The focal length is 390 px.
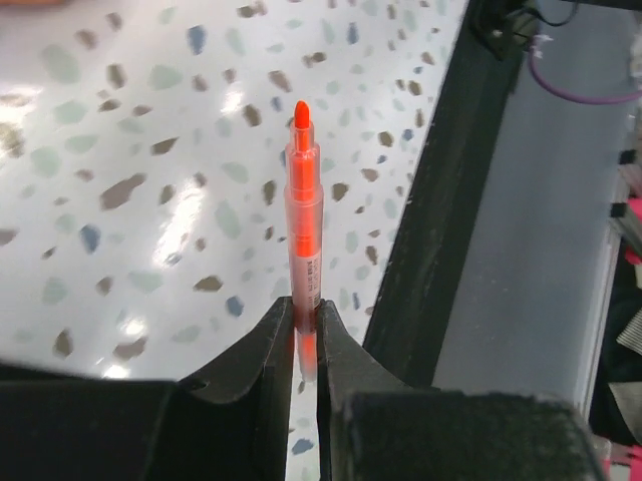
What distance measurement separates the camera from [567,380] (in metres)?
0.636

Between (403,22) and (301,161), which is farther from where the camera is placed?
(403,22)

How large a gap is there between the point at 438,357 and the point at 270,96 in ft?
1.030

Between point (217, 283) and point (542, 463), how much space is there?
0.864 feet

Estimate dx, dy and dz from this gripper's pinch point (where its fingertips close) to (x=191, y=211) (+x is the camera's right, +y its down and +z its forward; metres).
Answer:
(-0.084, -0.046, 0.115)

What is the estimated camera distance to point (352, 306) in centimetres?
35.4

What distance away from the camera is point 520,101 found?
0.516 meters

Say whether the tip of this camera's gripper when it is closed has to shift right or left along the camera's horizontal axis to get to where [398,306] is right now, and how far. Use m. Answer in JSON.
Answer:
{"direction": "right", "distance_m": 0.079}

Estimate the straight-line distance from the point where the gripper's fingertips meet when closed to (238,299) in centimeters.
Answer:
15.0

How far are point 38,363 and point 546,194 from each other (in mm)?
615

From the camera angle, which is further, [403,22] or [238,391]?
[403,22]

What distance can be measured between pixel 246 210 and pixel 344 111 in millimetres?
130

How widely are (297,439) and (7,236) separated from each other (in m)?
0.249

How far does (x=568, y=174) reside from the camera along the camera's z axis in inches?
24.24

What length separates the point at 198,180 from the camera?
0.266 m

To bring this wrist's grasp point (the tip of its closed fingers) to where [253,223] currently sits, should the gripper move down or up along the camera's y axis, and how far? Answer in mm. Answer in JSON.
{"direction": "up", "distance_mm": 39}

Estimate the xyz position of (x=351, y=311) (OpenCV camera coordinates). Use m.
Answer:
(0.022, 0.061, 0.353)

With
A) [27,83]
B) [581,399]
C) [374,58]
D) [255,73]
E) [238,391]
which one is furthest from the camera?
[581,399]

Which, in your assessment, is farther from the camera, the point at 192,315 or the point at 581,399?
the point at 581,399

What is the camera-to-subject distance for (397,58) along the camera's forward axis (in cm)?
38.0

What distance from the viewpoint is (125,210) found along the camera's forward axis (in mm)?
239

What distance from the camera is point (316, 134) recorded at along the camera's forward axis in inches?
12.76

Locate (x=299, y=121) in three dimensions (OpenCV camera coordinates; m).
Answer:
(-0.006, -0.026, 0.083)

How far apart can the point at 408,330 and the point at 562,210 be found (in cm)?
38.2

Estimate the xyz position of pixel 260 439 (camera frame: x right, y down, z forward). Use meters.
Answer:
(-0.013, 0.037, 0.073)

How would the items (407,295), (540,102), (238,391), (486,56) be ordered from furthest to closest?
(540,102), (486,56), (407,295), (238,391)

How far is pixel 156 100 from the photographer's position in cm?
24.8
